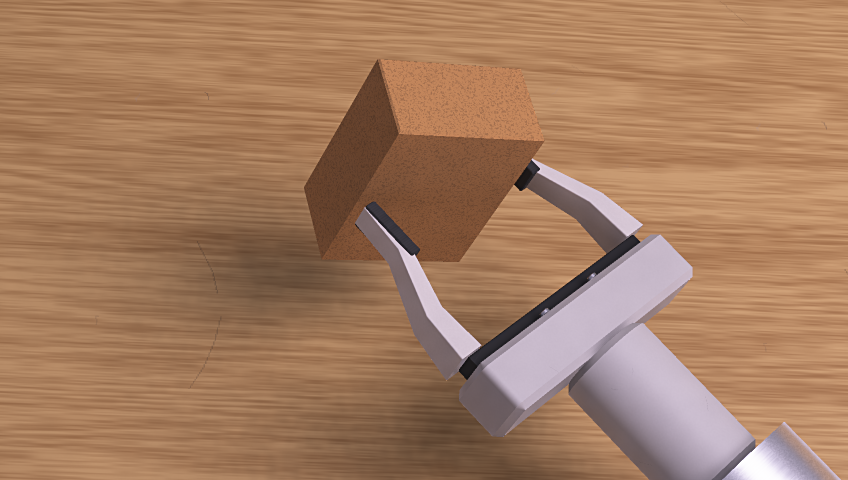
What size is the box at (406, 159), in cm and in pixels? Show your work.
Actual span ~ 9.4 cm
Edges: (320, 158), (529, 162)
Apparent span = sqrt((529 - 320)**2 + (162 - 158)**2) = 209 px
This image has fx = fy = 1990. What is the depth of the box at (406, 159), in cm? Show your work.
Depth = focal length * actual span / apparent span = 1990 * 9.4 / 209 = 89.5 cm
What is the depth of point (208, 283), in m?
0.959
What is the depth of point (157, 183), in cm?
98.8
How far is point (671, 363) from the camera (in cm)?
82.7
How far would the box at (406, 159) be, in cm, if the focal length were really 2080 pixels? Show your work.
Depth = focal length * actual span / apparent span = 2080 * 9.4 / 209 = 93.6 cm
